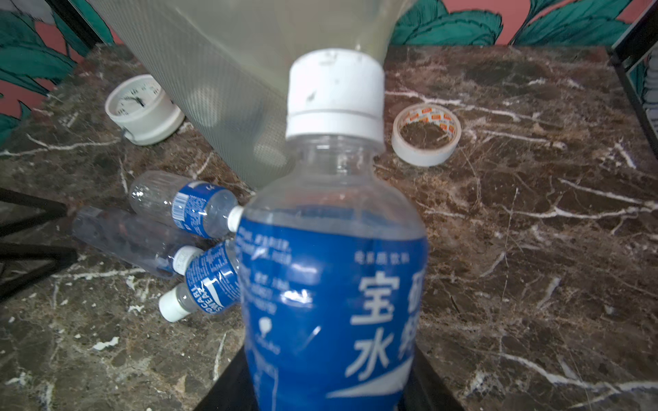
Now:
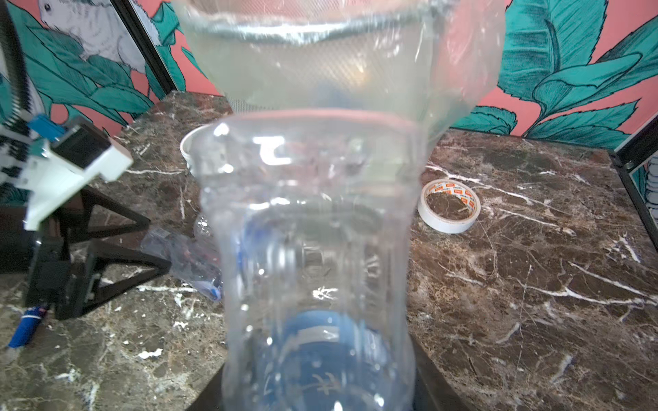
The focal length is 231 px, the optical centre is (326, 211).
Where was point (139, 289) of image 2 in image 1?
[85, 277]
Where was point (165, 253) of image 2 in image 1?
[99, 234]
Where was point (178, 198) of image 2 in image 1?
[118, 171]
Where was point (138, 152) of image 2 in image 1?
[65, 124]
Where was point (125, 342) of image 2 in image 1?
[77, 336]
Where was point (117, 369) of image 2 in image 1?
[72, 365]
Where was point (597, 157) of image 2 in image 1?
[593, 56]
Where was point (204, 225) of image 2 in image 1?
[140, 195]
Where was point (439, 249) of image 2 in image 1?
[416, 186]
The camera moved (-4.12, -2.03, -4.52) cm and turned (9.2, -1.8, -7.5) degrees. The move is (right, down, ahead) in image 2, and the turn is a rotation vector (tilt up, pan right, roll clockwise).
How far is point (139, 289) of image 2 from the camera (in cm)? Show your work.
Match in image 1: (85, 277)
Lens distortion: small
With the camera's turn undone = (85, 277) rotated by (-9.2, 1.8, 7.5) degrees = (80, 283)
Parallax in x = 80 - 139 = -59 px
Pixels from centre = 80 - 326 = -246 px
Depth = (focal length * move right - pixels from centre * move ahead) / parallax = (231 * (-4.12) - (-246) * (-4.52)) / (-59) = (-951.72 - 1111.92) / (-59) = -2063.64 / (-59) = 35.0 cm
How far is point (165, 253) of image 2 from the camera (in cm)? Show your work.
Match in image 1: (99, 234)
Lens distortion: small
With the camera's turn undone = (99, 234) rotated by (-9.2, 1.8, 7.5) degrees = (105, 242)
Parallax in x = 105 - 165 = -60 px
Pixels from centre = 105 - 326 = -221 px
Depth = (focal length * move right - pixels from centre * move ahead) / parallax = (231 * (-4.12) - (-221) * (-4.52)) / (-60) = (-951.72 - 998.92) / (-60) = -1950.64 / (-60) = 32.5 cm
